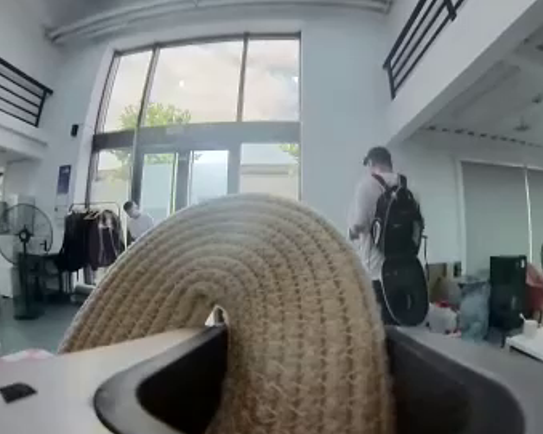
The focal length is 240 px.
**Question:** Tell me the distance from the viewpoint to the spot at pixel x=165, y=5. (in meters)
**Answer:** Maybe 3.00 m.

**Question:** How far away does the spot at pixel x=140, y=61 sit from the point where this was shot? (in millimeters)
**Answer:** Somewhere near 3704 mm.

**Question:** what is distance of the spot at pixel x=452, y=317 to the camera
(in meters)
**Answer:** Around 1.85 m.

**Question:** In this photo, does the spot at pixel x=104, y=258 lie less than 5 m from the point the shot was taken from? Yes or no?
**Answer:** Yes

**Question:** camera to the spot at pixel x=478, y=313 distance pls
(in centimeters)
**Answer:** Looks like 217 cm.

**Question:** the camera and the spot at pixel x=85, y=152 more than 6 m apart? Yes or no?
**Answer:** No

